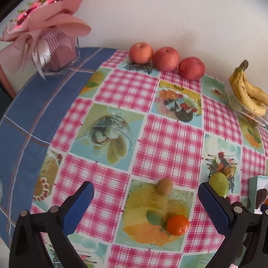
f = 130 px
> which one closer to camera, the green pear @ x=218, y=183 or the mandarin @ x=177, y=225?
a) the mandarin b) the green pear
a
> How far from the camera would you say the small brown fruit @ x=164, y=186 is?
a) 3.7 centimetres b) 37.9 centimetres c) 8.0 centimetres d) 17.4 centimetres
d
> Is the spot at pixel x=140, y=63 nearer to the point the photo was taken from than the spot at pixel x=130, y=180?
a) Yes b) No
b
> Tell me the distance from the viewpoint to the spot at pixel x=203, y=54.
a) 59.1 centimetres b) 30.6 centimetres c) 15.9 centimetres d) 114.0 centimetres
b
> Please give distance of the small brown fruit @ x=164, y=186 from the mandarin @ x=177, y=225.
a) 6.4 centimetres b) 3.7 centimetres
a
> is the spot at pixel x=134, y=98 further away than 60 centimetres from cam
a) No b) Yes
a
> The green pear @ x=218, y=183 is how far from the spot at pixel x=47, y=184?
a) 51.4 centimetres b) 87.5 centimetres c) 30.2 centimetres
c
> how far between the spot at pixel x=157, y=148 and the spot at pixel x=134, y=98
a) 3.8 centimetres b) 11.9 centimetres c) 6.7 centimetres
b
